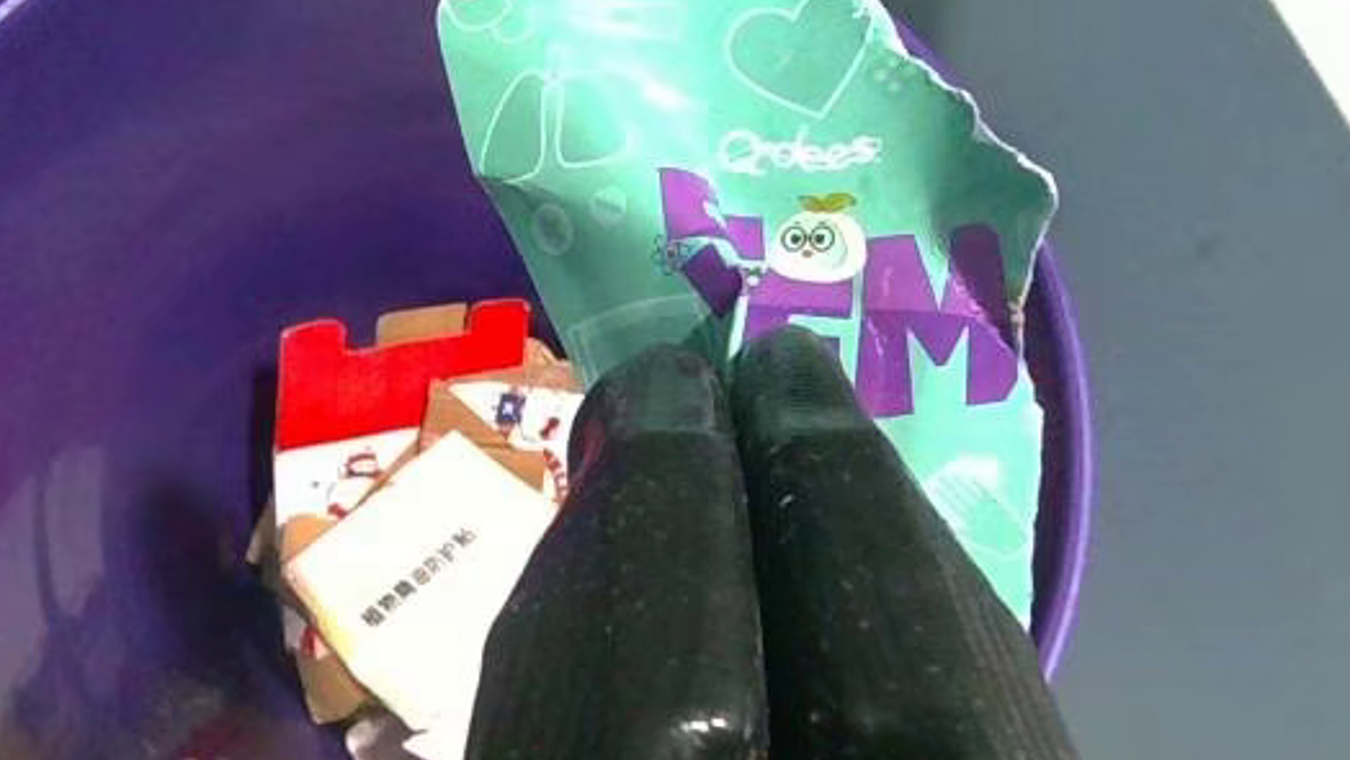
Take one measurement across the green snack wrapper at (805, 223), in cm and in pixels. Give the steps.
Actual span ≈ 8.2 cm
Edges: (438, 22), (1018, 341)
Span in pixels = √((1018 − 438)² + (341 − 22)²) = 662 px
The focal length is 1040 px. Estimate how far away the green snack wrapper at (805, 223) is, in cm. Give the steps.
Depth = focal length × actual span ÷ span in pixels = 1040 × 8.2 ÷ 662 = 12.9 cm
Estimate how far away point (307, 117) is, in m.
0.324
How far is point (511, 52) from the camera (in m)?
0.124
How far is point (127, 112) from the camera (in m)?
0.275
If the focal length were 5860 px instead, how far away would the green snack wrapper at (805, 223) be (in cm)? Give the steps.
Depth = focal length × actual span ÷ span in pixels = 5860 × 8.2 ÷ 662 = 72.6 cm
